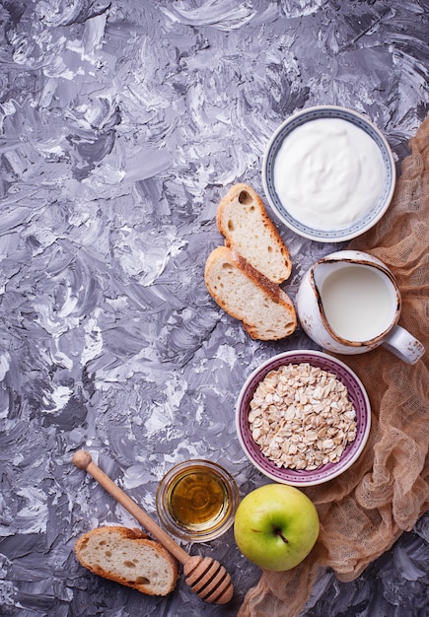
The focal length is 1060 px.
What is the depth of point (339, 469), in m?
0.90
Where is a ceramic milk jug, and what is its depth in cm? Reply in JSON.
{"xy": [354, 307], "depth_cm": 89.8}
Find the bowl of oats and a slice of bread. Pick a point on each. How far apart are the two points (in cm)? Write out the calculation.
Bowl of oats: pixel (303, 417), depth ≈ 90.2 cm
Slice of bread: pixel (128, 559), depth ≈ 91.1 cm
Offset across the image ≈ 19.3 cm
Depth offset = 91.1 - 90.2 = 0.9 cm
Straight-line distance = √(offset across the image² + depth offset²) = √(19.3² + 0.9²) = 19.3 cm
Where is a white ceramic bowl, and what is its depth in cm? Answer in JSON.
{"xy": [284, 206], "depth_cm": 90.6}
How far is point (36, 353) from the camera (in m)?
0.93
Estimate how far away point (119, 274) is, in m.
0.93
